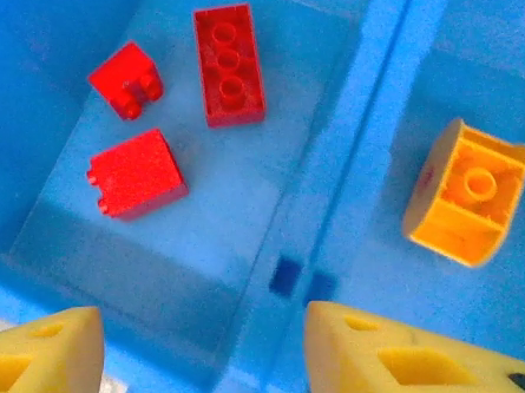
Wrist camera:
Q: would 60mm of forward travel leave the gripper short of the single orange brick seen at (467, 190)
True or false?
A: true
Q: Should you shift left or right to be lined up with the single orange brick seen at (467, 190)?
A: right
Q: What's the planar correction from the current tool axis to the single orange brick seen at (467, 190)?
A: 116mm to the right; 28mm down
